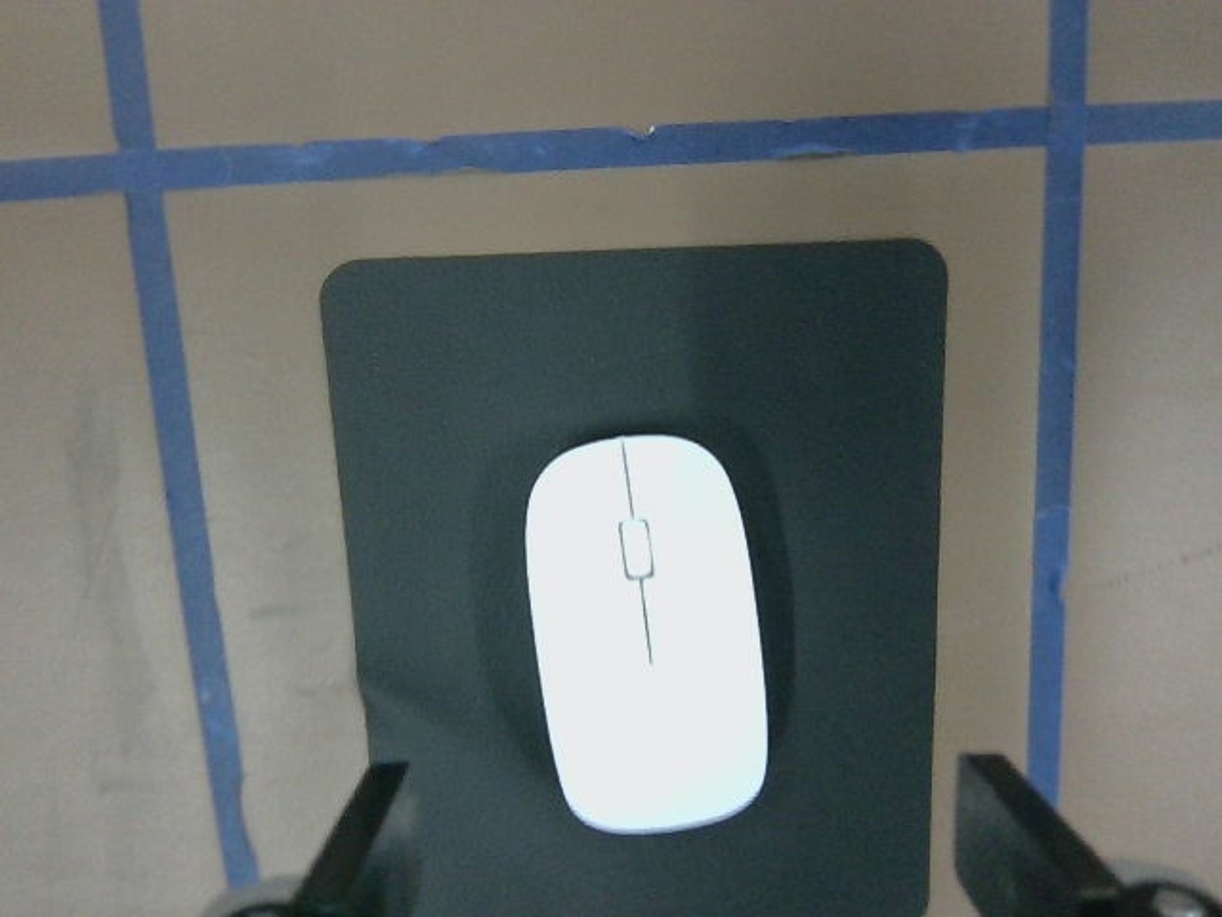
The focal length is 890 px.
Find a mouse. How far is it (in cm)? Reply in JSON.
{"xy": [638, 558], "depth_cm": 22.5}
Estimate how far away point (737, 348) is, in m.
0.237
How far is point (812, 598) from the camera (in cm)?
25.1
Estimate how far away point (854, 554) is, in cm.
24.9
